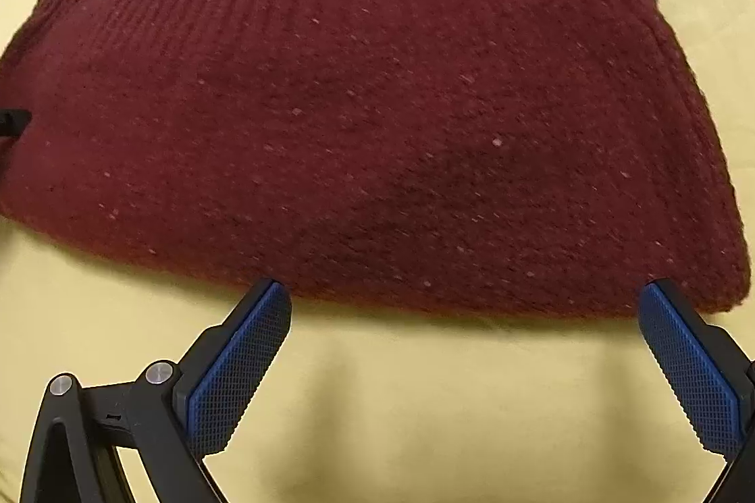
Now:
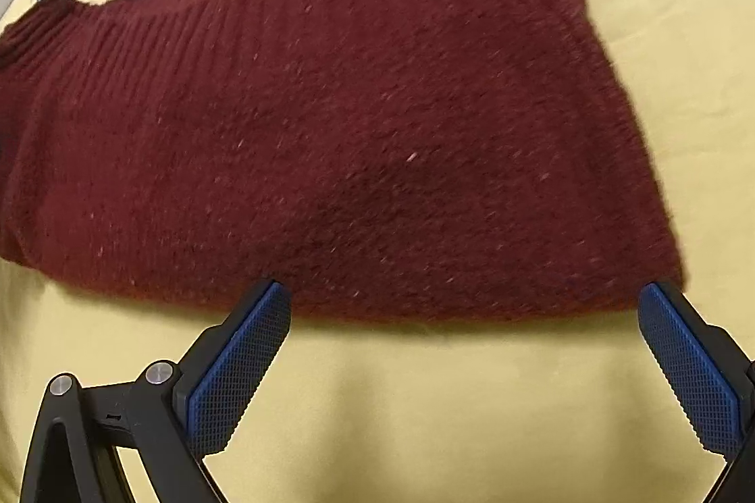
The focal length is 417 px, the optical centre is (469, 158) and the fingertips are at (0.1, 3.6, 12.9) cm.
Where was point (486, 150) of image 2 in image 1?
[570, 143]
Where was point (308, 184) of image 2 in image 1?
[380, 161]
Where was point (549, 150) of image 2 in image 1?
[629, 150]
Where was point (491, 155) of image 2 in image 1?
[574, 149]
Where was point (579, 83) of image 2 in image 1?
[660, 86]
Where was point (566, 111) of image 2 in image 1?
[647, 112]
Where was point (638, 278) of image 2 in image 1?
[710, 281]
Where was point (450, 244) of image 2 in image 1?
[532, 236]
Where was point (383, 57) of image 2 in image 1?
[462, 37]
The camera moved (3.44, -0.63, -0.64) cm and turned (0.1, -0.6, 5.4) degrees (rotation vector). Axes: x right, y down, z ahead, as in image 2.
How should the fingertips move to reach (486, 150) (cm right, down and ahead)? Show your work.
In image 1: (570, 143)
Lens distortion: small
Corrected for the turn = (570, 143) rotated by (-0.1, 0.6, -5.4) degrees = (573, 134)
Shift in x = 573 - 486 = 87 px
Pixels from centre = 573 - 469 = 104 px
Depth = (focal length * move right - pixels from centre * move ahead) / shift = (417 * 3.44 - 104 * (-0.64)) / 87 = (1434.48 - (-66.56)) / 87 = 1501.04 / 87 = 17.3 cm
Right of the camera = (x - centre x) * depth / focal length = (486 - 469) * 17.3 / 417 = 0.7 cm
Down from the camera = (y - centre y) * depth / focal length = (150 - 158) * 17.3 / 417 = -0.3 cm
From the fingertips = (right, down, depth) - fingertips = (0.7, -0.3, 17.3) - (0.1, 3.6, 12.9) = (0.6, -3.9, 4.4) cm
Would closing now pinch that exact spot? no
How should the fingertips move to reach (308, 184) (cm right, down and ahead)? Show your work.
In image 1: (380, 161)
Lens distortion: too large to triangulate
Estimated depth: about 16.5 cm
Right of the camera: about -6.7 cm
Down from the camera: about 1.1 cm
From the fingertips = (right, down, depth) - fingertips = (-6.7, 1.1, 16.5) - (0.1, 3.6, 12.9) = (-6.8, -2.5, 3.6) cm
Would closing now pinch that exact spot? no
